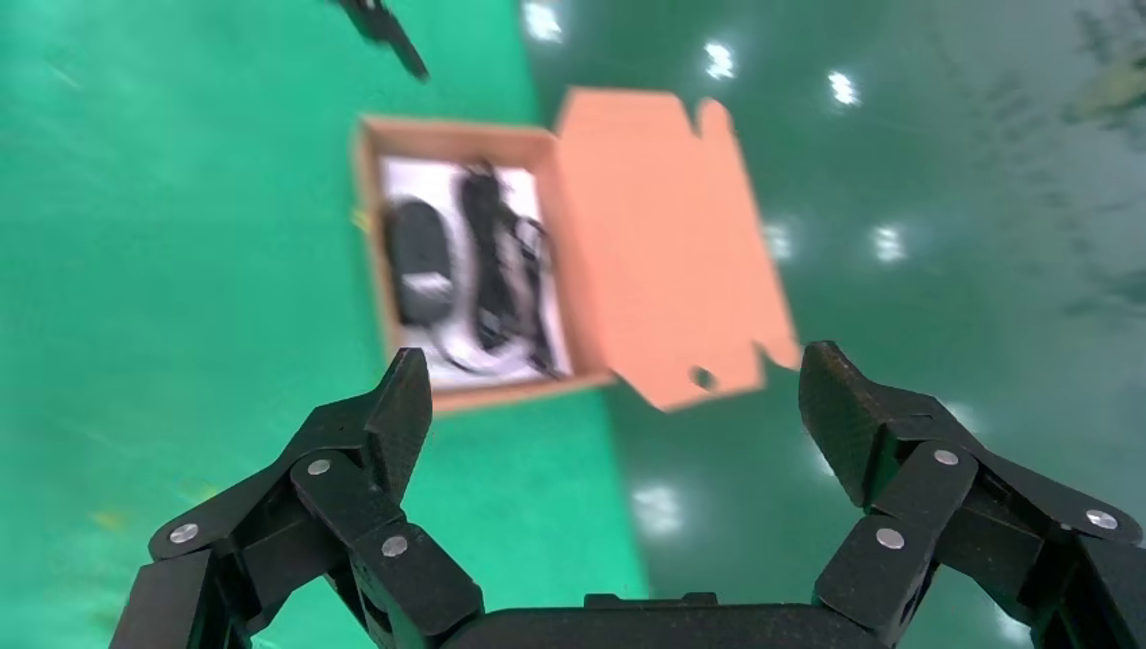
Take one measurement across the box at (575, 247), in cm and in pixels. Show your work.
Physical size ~ 25.9 cm
Edge pixels: (558, 122), (594, 385)
Apparent size = sqrt((594 - 558)**2 + (385 - 122)**2) = 265 px
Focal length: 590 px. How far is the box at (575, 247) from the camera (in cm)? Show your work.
Distance = focal length * physical size / apparent size = 590 * 25.9 / 265 = 57.7 cm
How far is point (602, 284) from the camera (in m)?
0.545
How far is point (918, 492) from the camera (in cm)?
9.1
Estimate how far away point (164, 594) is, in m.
0.076
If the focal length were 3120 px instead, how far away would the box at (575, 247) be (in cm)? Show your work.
Distance = focal length * physical size / apparent size = 3120 * 25.9 / 265 = 304.9 cm
